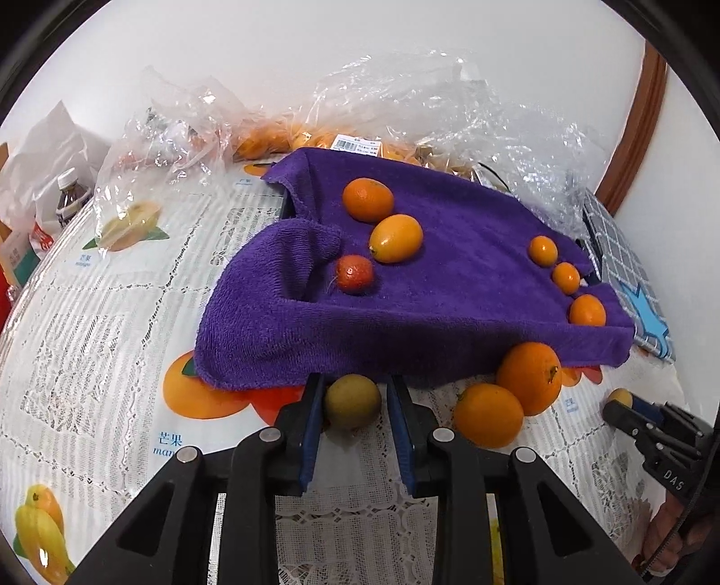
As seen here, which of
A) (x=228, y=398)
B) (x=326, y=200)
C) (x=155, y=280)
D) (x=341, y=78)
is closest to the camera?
(x=228, y=398)

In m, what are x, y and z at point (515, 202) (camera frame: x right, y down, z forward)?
(0.197, -0.136, 0.281)

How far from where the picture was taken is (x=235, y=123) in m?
0.23

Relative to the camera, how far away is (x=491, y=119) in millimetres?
285

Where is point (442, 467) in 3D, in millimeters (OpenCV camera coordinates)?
(25, 45, 68)

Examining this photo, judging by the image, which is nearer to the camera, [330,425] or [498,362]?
[330,425]

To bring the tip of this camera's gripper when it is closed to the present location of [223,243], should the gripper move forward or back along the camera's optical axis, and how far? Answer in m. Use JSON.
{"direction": "forward", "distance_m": 0.046}

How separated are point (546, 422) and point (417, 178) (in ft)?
0.83

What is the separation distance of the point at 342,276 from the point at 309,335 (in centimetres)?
5.1

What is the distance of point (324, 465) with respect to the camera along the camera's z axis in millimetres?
104

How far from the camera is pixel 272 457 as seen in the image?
69 mm

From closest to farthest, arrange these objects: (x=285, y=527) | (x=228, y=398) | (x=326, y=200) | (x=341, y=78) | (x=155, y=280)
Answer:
(x=285, y=527) < (x=228, y=398) < (x=155, y=280) < (x=326, y=200) < (x=341, y=78)

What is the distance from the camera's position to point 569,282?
0.21m

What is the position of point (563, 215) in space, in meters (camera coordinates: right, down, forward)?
(0.288, -0.134, 0.287)

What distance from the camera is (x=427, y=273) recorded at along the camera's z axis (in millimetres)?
193

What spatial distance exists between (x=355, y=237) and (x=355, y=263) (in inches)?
2.25

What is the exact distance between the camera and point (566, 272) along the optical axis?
8.53 inches

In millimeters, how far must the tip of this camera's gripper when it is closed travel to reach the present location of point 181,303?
109

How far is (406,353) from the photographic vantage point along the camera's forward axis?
0.409ft

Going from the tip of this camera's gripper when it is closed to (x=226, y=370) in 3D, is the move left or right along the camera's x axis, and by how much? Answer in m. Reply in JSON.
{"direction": "left", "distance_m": 0.058}

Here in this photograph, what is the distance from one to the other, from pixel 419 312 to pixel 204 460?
0.458ft

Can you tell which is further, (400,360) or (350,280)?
(350,280)

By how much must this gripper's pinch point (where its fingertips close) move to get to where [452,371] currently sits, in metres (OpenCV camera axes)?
(0.050, -0.004, 0.005)

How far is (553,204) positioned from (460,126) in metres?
0.17

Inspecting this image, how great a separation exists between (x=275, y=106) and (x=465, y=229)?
31.2 centimetres

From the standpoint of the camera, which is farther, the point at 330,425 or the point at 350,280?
the point at 350,280

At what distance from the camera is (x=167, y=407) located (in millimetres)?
100
